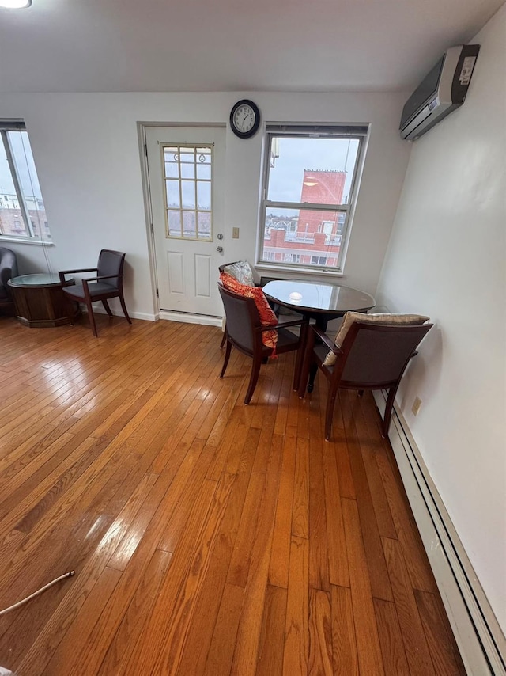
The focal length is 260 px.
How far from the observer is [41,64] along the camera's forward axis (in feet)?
7.27

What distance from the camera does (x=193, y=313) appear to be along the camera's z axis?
136 inches

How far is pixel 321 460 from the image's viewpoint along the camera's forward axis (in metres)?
1.62

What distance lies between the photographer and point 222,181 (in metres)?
2.80

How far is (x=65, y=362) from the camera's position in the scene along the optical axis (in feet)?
8.04

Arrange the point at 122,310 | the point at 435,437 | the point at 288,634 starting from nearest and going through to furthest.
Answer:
1. the point at 288,634
2. the point at 435,437
3. the point at 122,310

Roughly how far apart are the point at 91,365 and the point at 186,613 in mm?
2061

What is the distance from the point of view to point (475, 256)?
1.23 m

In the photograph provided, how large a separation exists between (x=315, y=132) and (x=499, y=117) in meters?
1.66

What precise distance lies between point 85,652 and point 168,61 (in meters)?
3.37

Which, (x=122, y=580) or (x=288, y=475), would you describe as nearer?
(x=122, y=580)

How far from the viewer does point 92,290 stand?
2.92 metres

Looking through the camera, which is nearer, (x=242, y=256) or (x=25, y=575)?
(x=25, y=575)

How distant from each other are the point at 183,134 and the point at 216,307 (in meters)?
1.84

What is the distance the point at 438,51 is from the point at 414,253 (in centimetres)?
123

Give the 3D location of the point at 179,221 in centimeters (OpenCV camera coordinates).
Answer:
(-84, -134, 304)

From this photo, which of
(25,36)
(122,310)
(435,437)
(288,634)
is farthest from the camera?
(122,310)

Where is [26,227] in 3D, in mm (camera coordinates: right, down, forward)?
(-3004, -1462, 3494)

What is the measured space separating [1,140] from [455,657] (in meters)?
5.58

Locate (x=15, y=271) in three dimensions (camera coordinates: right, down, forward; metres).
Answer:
(-2.94, -0.82, 3.26)

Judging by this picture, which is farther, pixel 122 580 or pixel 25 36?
pixel 25 36

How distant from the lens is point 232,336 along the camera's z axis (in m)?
2.12

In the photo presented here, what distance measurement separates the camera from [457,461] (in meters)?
1.15
